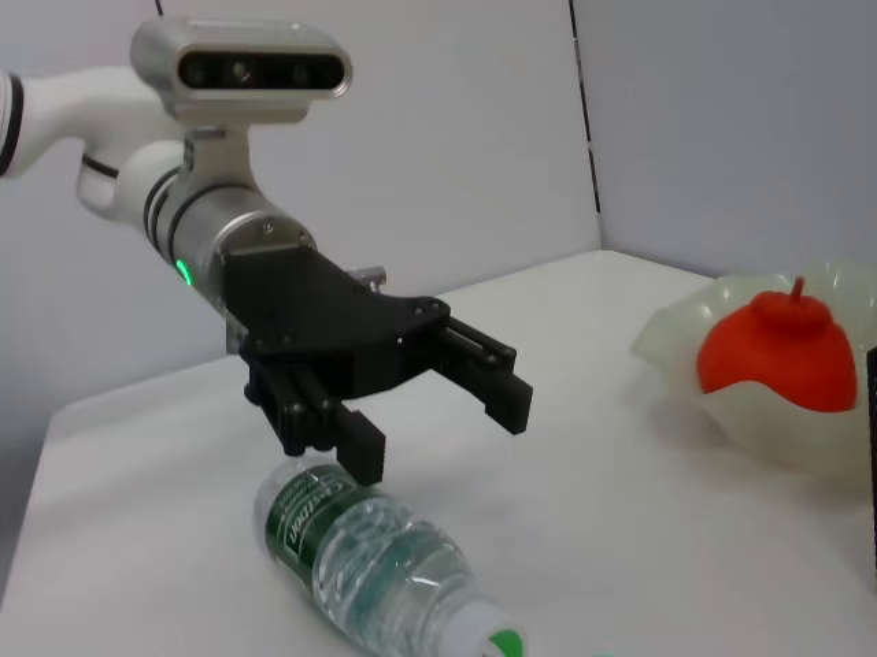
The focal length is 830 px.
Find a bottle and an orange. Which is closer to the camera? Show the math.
Bottle: at (370, 561), depth: about 35.4 cm
Orange: at (776, 356), depth: about 47.3 cm
Comparison: 35.4 < 47.3
Closer to the camera: bottle
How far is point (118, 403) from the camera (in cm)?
77.3
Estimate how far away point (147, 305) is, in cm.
81.9
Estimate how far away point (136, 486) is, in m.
0.59
